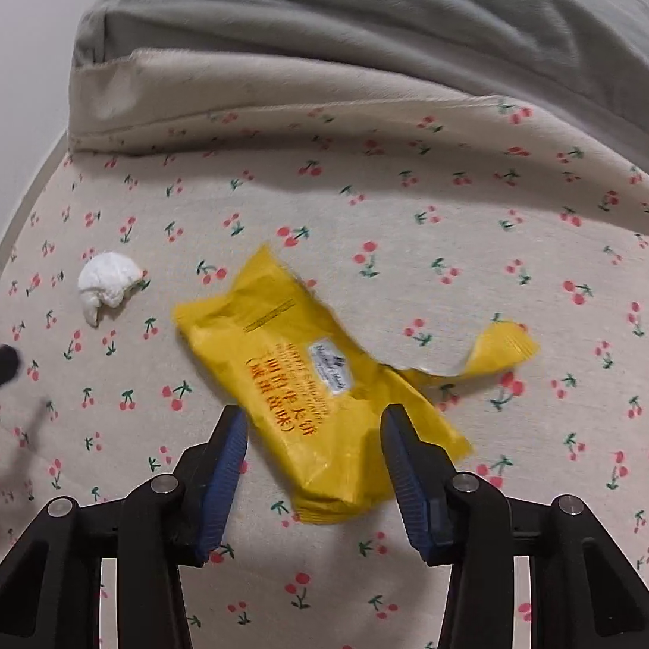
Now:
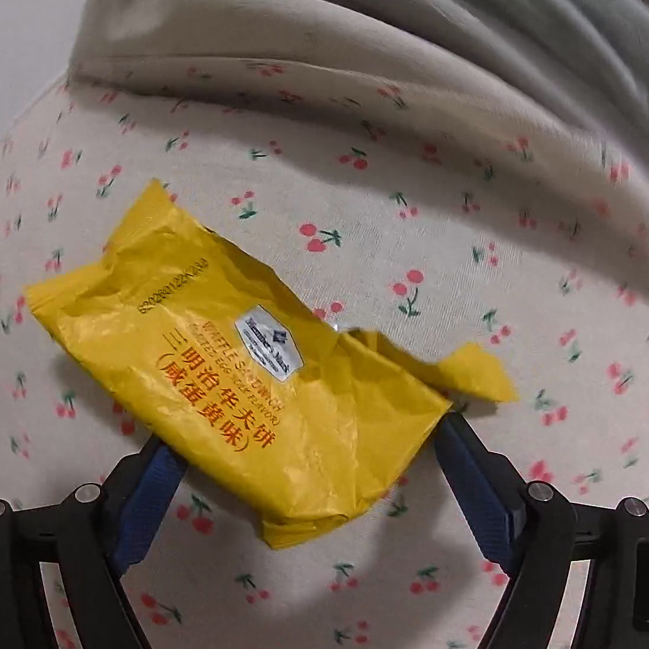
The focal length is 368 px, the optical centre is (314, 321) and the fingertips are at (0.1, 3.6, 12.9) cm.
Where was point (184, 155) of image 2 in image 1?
[181, 197]
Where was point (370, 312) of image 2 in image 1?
[338, 280]
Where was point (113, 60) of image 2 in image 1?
[107, 134]
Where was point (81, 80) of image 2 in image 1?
[81, 152]
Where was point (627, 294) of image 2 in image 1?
[572, 217]
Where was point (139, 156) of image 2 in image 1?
[148, 205]
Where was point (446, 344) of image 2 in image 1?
[403, 292]
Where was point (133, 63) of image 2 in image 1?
[123, 133]
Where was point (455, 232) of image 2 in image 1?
[399, 204]
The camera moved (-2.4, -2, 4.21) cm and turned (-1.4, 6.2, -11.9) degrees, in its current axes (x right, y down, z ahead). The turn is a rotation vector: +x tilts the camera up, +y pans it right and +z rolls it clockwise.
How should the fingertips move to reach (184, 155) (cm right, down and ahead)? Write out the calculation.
Same point in image 1: (181, 197)
Lens distortion: too large to triangulate
Depth ~ 15.9 cm
Right of the camera ~ -6.4 cm
Down from the camera ~ -8.1 cm
Offset = (right, down, depth) - fingertips = (-6.4, -8.1, 15.9) - (0.1, 3.6, 12.9) = (-6.5, -11.7, 3.0) cm
Would closing now pinch that exact spot? no
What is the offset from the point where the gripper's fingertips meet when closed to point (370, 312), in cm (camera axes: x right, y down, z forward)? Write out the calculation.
Same point in image 1: (338, 280)
Lens distortion: small
Corrected for the turn = (338, 280) rotated by (1.4, -6.2, 11.9) degrees = (307, 273)
Disparity in x = 307 - 370 = -63 px
Pixels from centre = 307 - 314 = -7 px
Depth = (focal length * move right - pixels from centre * move ahead) / disparity = (368 * (-2.4) - (-7) * 4.21) / (-63) = (-883.2 - (-29.47)) / (-63) = -853.73 / (-63) = 13.6 cm
Right of the camera = (x - centre x) * depth / focal length = (370 - 314) * 13.6 / 368 = 2.1 cm
Down from the camera = (y - centre y) * depth / focal length = (312 - 321) * 13.6 / 368 = -0.3 cm
Offset = (right, down, depth) - fingertips = (2.1, -0.3, 13.6) - (0.1, 3.6, 12.9) = (2.0, -3.9, 0.7) cm
Would closing now pinch that exact spot? no
